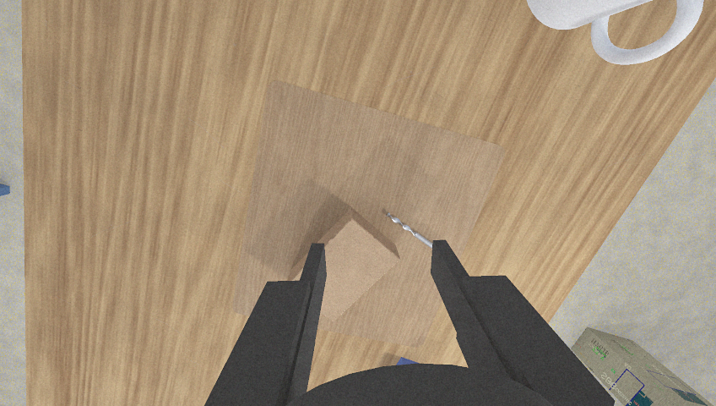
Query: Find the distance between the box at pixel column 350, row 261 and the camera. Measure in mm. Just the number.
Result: 266
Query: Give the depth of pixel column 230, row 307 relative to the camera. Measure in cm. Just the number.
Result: 31.5
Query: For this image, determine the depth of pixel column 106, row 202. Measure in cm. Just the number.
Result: 27.1
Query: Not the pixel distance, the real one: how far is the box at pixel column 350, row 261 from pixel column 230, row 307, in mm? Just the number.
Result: 158
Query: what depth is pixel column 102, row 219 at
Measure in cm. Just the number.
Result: 27.7
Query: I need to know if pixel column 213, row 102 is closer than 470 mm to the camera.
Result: yes
